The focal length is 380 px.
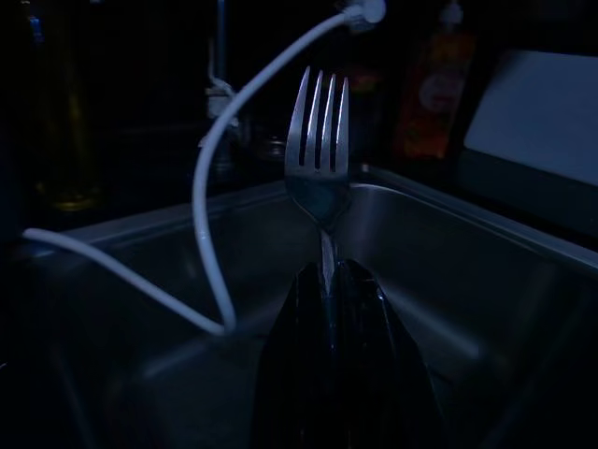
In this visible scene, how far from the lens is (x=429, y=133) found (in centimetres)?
63.3

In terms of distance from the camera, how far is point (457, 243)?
21.78 inches

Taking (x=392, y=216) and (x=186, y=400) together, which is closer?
(x=186, y=400)

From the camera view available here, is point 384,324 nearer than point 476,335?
Yes

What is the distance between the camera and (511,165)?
695 mm

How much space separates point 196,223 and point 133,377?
24.9 centimetres

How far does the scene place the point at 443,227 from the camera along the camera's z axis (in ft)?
1.857

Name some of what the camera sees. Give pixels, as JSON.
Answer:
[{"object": "fork", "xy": [320, 192]}]

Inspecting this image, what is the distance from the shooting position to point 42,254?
35.7cm

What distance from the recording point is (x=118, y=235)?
1.315 ft

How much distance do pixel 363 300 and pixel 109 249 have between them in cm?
38.1

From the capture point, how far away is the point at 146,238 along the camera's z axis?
41.9 cm

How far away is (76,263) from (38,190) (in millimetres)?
93

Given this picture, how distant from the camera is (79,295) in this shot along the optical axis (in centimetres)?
36.2

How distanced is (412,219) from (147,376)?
1.420 feet

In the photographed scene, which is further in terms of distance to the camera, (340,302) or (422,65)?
(422,65)

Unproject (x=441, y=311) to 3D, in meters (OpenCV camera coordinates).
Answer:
(0.217, 0.139, 0.589)

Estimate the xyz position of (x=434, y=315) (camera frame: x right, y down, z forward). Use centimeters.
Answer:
(20.7, 14.6, 59.4)
